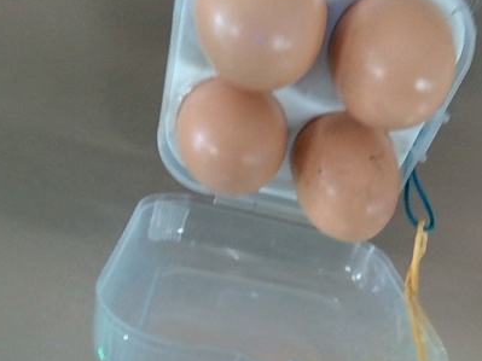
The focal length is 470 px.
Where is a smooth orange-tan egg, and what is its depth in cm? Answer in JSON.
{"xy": [392, 47], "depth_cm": 14.7}
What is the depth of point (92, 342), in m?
0.316
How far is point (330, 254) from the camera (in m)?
0.223
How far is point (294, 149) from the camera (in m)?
0.185
